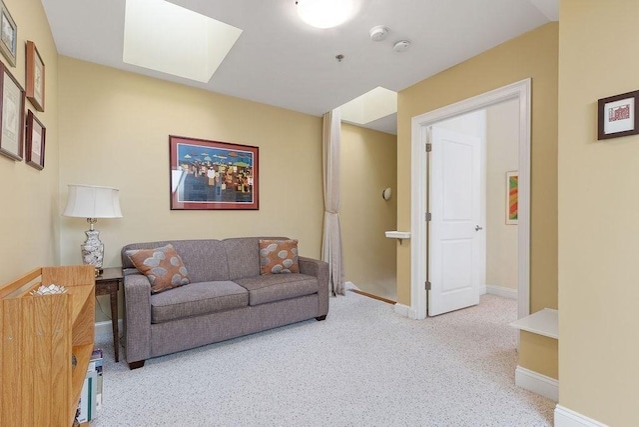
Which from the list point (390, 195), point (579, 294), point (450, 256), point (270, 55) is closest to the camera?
point (579, 294)

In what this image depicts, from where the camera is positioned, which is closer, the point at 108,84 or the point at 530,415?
the point at 530,415

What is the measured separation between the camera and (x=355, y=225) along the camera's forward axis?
457cm

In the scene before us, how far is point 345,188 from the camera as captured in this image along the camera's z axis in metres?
4.49

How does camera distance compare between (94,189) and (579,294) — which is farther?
(94,189)

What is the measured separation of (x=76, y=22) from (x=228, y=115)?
58.4 inches

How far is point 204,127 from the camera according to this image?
3.27m

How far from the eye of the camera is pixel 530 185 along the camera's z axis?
2195mm

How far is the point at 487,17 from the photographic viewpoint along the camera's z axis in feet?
6.86

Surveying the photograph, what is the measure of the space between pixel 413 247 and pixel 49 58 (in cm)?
350

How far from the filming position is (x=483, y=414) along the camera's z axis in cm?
163

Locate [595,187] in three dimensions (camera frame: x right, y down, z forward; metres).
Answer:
(1.30, -0.12, 1.41)

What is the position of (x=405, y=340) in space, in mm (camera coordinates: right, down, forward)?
(752, 1104, 2602)

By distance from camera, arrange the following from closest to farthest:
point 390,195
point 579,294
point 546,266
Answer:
point 579,294 < point 546,266 < point 390,195

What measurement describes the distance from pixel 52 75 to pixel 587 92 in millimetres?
3515

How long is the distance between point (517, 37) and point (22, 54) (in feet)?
10.6

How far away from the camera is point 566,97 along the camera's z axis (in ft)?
4.98

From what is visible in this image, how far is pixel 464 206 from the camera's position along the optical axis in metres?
3.50

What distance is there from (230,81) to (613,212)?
3.12 meters

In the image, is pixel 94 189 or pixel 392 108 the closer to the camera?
pixel 94 189

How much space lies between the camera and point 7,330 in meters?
1.00

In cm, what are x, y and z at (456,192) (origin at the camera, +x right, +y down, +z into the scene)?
(157, -24, 342)

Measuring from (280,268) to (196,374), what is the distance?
1.29 meters
